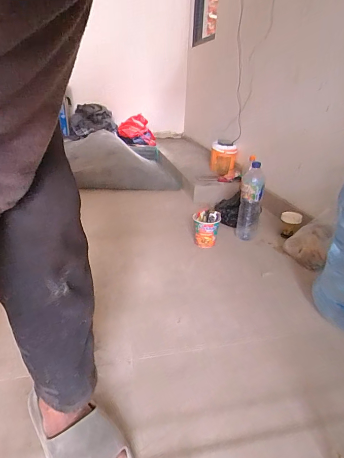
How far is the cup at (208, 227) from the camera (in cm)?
115.7
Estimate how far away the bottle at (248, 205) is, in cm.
118.0
